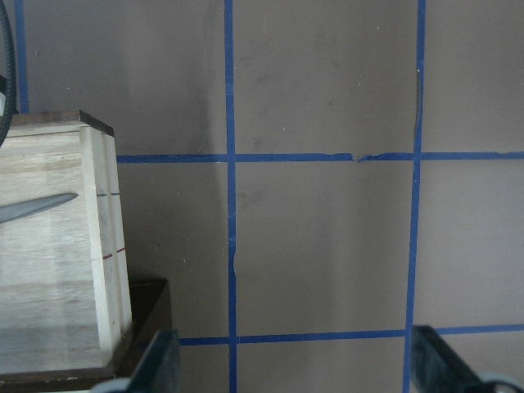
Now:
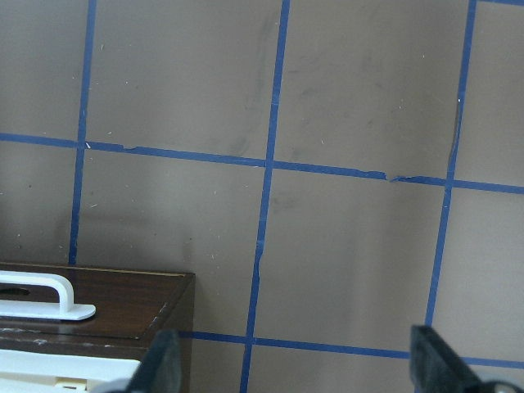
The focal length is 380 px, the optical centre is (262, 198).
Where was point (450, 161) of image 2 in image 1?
[416, 134]
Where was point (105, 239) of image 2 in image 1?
hidden
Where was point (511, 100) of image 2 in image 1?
[471, 64]
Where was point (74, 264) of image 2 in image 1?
hidden
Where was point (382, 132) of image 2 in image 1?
[344, 111]
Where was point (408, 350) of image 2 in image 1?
[393, 329]
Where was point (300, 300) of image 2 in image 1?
[280, 292]
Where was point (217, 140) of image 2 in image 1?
[173, 139]
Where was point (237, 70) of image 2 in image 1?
[185, 62]
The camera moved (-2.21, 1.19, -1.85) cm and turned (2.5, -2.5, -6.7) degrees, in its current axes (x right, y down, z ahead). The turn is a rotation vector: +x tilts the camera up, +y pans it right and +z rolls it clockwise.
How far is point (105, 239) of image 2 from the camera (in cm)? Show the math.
Same point in image 1: hidden, so can't triangulate
Depth ≈ 50.0 cm
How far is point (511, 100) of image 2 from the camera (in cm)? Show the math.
Same point in image 1: (471, 64)
Lens distortion: small
Corrected for the turn = (471, 64) rotated by (-2.5, 2.5, 6.7) degrees = (504, 106)
Shift in x = 504 − 511 = -7 px, too small to triangulate
Depth ≈ 49.0 cm
